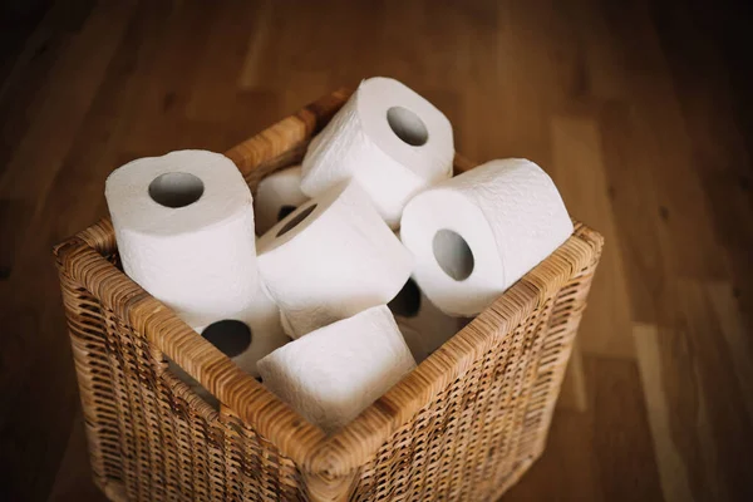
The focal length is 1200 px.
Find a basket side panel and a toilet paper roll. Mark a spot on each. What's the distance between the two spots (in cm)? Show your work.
Basket side panel: pixel (93, 380), depth ≈ 96.7 cm
Toilet paper roll: pixel (186, 232), depth ≈ 85.6 cm
Gap across the image ≈ 15.0 cm
Depth gap = 96.7 − 85.6 = 11.1 cm
Distance = √(gap across the image² + depth gap²) = √(15.0² + 11.1²) = 18.7 cm
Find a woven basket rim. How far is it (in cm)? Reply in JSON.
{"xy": [256, 394], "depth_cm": 80.5}
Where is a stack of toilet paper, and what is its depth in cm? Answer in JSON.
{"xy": [335, 247], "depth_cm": 91.8}
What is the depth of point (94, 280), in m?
0.870
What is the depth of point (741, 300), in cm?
136.1
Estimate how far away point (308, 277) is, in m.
0.921
